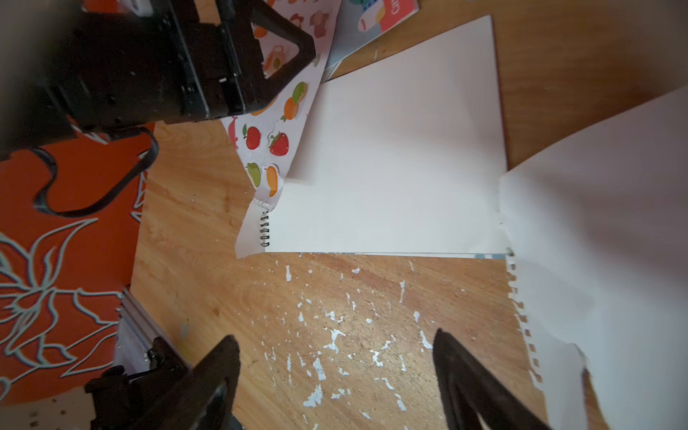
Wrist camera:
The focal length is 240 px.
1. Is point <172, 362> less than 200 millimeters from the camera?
No
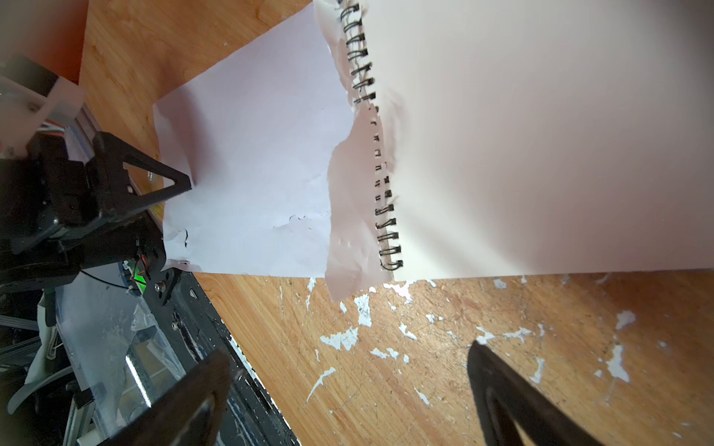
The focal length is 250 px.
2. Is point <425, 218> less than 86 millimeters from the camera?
No
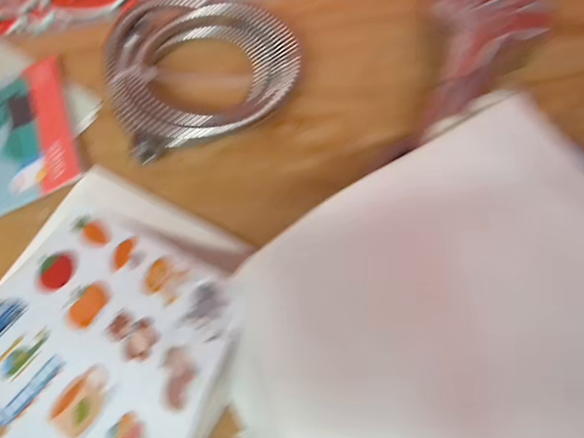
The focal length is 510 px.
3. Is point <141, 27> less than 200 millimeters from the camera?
No
